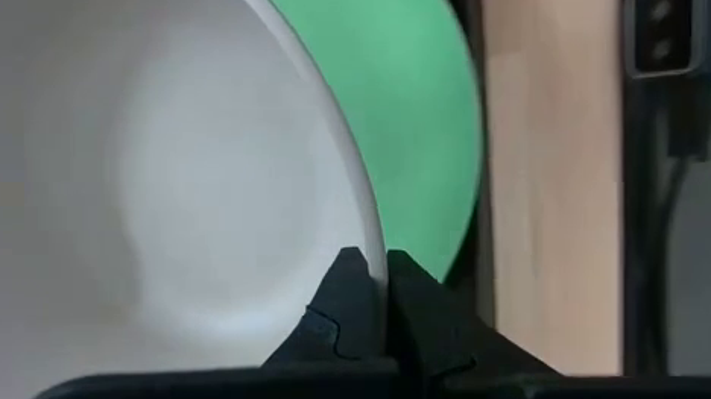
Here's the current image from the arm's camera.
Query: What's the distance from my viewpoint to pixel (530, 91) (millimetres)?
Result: It's roughly 263 millimetres from the lens.
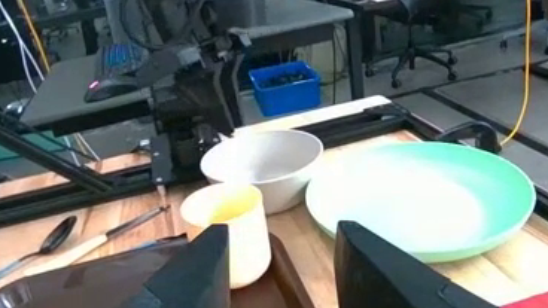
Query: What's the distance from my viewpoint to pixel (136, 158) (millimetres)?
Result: It's roughly 873 millimetres from the lens.
